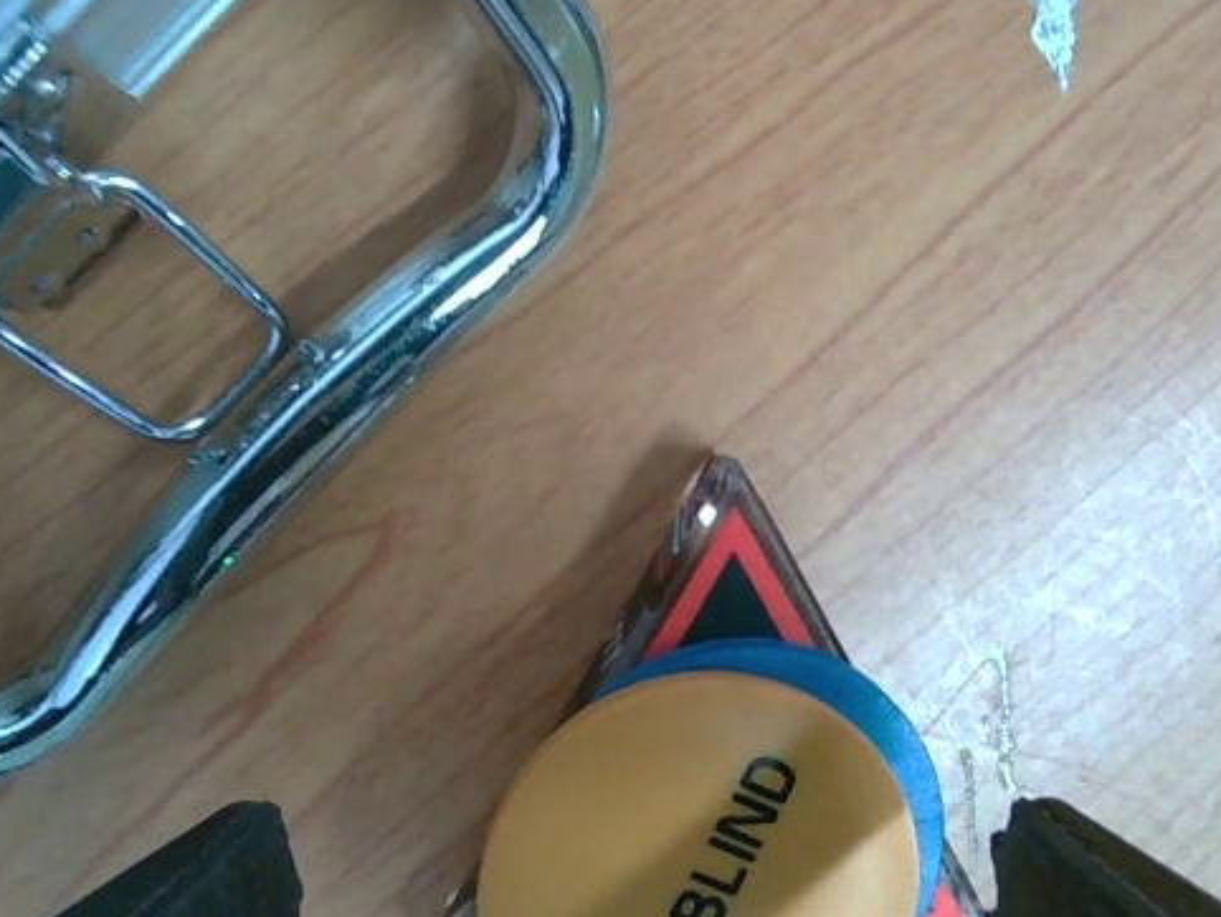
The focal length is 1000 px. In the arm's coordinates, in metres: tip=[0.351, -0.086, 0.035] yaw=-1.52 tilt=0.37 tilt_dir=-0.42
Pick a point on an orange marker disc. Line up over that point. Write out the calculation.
Orange marker disc: pixel (700, 908)
Going straight down, the gripper lands at: (627, 827)
Offset right in the picture ≈ 0.009 m
Offset up in the picture ≈ -0.009 m
Picture right, in the arm's axes = (cos(yaw), sin(yaw)) = (cos(-1.52), sin(-1.52)) = (0.051, -0.999)
Picture up, in the arm's axes = (-sin(yaw), cos(yaw)) = (0.999, 0.051)
Move = offset right × picture right + offset up × picture up = 0.009 × (0.051, -0.999) + (-0.009) × (0.999, 0.051) = (-0.009, -0.009) m
Target = tip + move = (0.351, -0.086) + (-0.009, -0.009) = (0.342, -0.095) m
Distance to move = √((-0.009)² + (-0.009)²) = 0.013 m
Lined up to begin with (within 0.02 m)? 0.013 < 0.02, so yes
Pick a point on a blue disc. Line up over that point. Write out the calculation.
Blue disc: pixel (877, 702)
Going straight down, the gripper lands at: (627, 827)
Offset right in the picture ≈ 0.030 m
Offset up in the picture ≈ 0.011 m
Picture right, in the arm's axes = (cos(yaw), sin(yaw)) = (cos(-1.52), sin(-1.52)) = (0.051, -0.999)
Picture up, in the arm's axes = (-sin(yaw), cos(yaw)) = (0.999, 0.051)
Move = offset right × picture right + offset up × picture up = 0.030 × (0.051, -0.999) + 0.011 × (0.999, 0.051) = (0.013, -0.029) m
Target = tip + move = (0.351, -0.086) + (0.013, -0.029) = (0.364, -0.115) m
Distance to move = √(0.013² + (-0.029)²) = 0.032 m
Lined up to begin with (within 0.02 m)? 0.032 ≥ 0.02, so no
